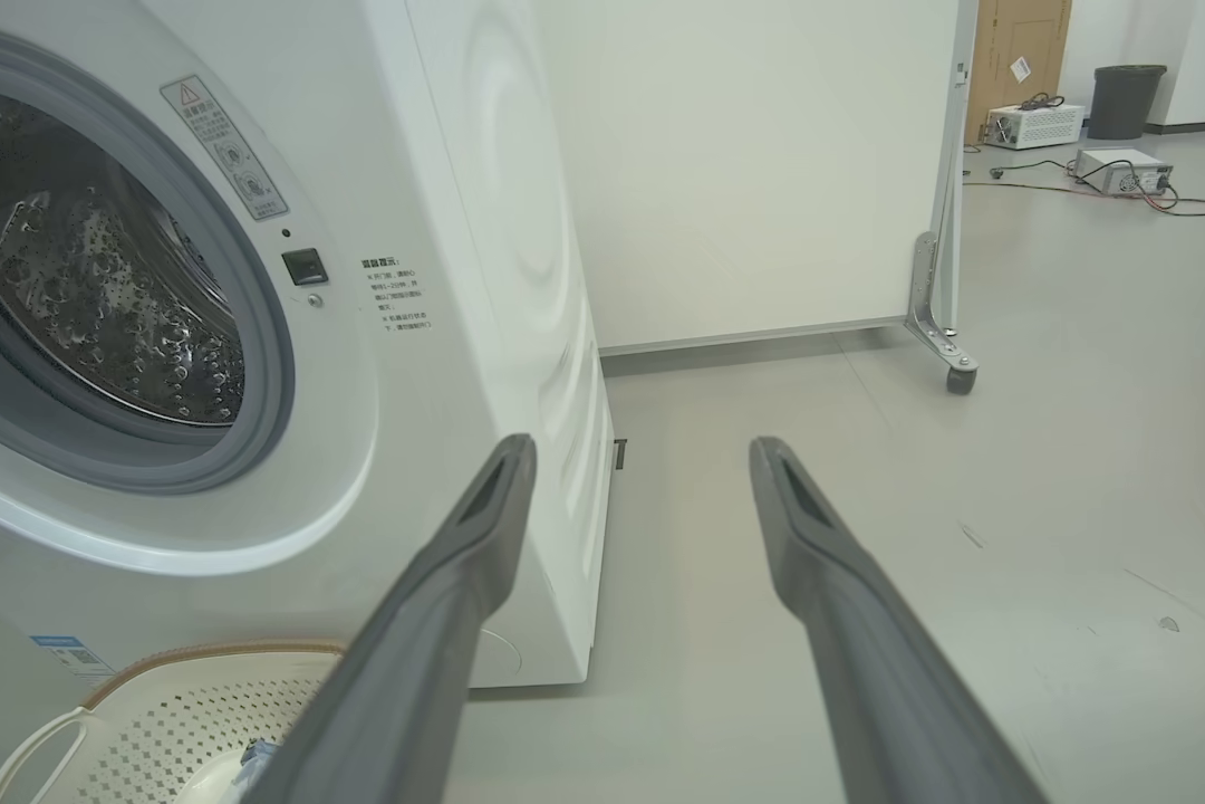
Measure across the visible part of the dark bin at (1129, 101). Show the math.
Physical size ~ 23.3 cm
Endpoints: (1094, 97), (1150, 104)
Size in pixels = sqrt((1150 - 1094)**2 + (104 - 97)**2) = 56 px
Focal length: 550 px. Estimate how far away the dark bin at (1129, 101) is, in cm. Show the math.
Depth = focal length * physical size / size in pixels = 550 * 23.3 / 56 = 228.8 cm
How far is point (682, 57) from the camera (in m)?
0.78
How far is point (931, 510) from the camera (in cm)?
68.9
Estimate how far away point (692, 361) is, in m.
1.12
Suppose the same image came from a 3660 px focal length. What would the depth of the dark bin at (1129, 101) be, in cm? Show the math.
Depth = focal length * physical size / size in pixels = 3660 * 23.3 / 56 = 1522.8 cm
